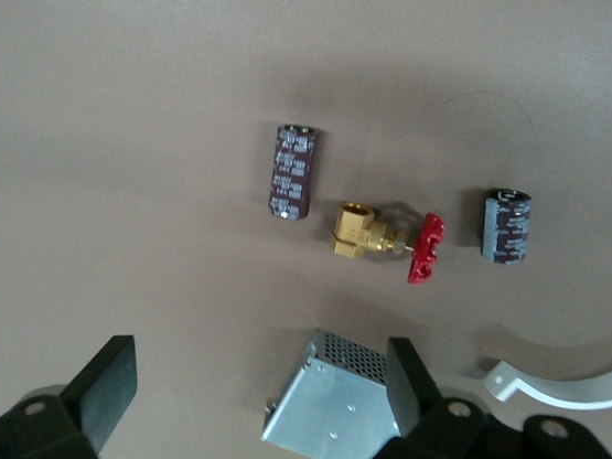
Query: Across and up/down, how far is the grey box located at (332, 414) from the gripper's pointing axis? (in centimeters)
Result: 4.6 right and 12.6 down
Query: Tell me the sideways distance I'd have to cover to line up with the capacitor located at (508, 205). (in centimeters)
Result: 15.9 right
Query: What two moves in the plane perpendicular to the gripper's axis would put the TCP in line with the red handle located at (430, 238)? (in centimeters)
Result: 10.6 right and 2.5 up
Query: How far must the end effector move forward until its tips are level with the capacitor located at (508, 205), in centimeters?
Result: 12.7
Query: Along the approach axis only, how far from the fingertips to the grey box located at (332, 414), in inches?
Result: 6.6
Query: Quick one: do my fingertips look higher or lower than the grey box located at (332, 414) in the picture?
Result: higher
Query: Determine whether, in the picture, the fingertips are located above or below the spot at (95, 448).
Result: above
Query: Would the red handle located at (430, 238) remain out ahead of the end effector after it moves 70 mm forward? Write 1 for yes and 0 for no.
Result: 1
